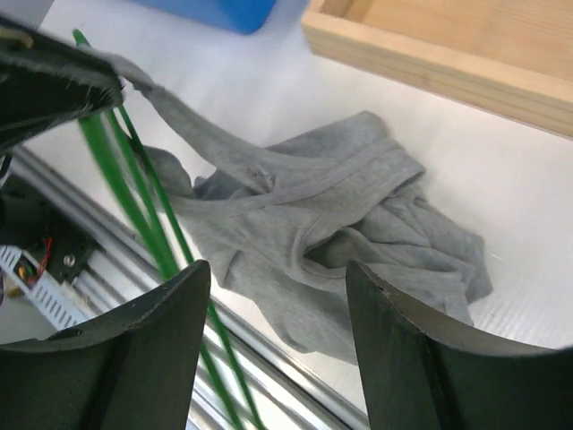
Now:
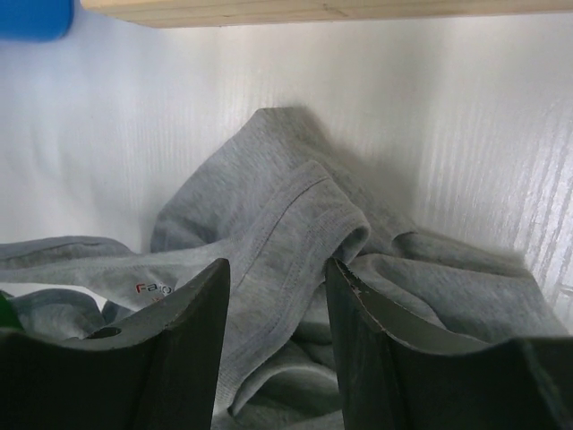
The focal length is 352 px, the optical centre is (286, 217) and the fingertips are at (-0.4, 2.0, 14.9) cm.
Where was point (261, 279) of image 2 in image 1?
[354, 183]
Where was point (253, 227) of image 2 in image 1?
[357, 156]
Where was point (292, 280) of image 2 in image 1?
[372, 189]
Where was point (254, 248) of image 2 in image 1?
[356, 166]
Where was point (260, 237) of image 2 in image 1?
[363, 161]
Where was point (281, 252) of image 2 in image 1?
[371, 173]
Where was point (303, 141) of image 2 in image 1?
[384, 134]
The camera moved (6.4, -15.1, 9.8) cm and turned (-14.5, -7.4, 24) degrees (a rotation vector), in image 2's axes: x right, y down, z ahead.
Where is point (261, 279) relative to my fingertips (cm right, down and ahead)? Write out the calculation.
Match in image 1: (354, 183)
Lens distortion: small
Corrected for the turn = (354, 183) rotated by (14.5, 7.4, -24) degrees = (366, 50)
Shift in y = 50 - 279 = -229 px
Pixels from centre = 50 - 217 = -167 px
Depth = (focal length × move down - pixels from centre × move ahead) / shift = (352 × (-15.1) - (-167) × 9.8) / (-229) = (-5315.2 - (-1636.6)) / (-229) = -3678.6 / (-229) = 16.1 cm
Right of the camera = (x - centre x) × depth / focal length = (261 - 286) × 16.1 / 352 = -1.1 cm
Down from the camera = (y - centre y) × depth / focal length = (279 - 217) × 16.1 / 352 = 2.8 cm
From the fingertips = (right, down, depth) - fingertips = (-1.1, 2.8, 16.1) - (-0.4, 2.0, 14.9) = (-0.7, 0.8, 1.2) cm
Between the fingers? maybe
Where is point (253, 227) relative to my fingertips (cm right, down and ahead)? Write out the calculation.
Match in image 1: (357, 156)
Lens distortion: small
Corrected for the turn = (357, 156) rotated by (14.5, 7.4, -24) degrees = (358, 19)
Shift in y = 19 - 227 = -208 px
Pixels from centre = 19 - 217 = -198 px
Depth = (focal length × move down - pixels from centre × move ahead) / shift = (352 × (-15.1) - (-198) × 9.8) / (-208) = (-5315.2 - (-1940.4)) / (-208) = -3374.8 / (-208) = 16.2 cm
Right of the camera = (x - centre x) × depth / focal length = (253 - 286) × 16.2 / 352 = -1.5 cm
Down from the camera = (y - centre y) × depth / focal length = (227 - 217) × 16.2 / 352 = 0.5 cm
From the fingertips = (right, down, depth) - fingertips = (-1.5, 0.5, 16.2) - (-0.4, 2.0, 14.9) = (-1.1, -1.5, 1.3) cm
Between the fingers? no
